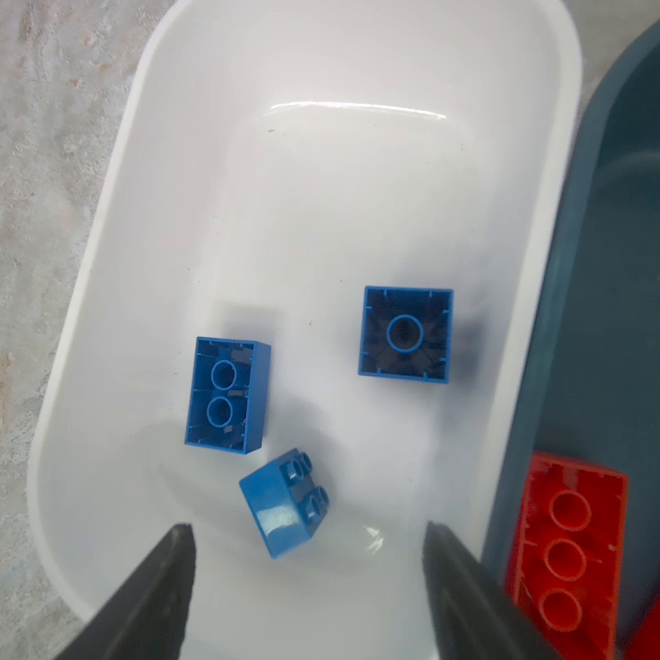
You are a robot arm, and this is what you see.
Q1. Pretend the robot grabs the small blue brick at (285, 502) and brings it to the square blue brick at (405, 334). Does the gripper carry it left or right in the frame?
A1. right

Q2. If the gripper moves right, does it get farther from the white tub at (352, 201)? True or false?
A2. false

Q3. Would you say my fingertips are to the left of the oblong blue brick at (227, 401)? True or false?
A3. false

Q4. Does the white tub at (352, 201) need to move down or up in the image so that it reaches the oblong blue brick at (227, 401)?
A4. down

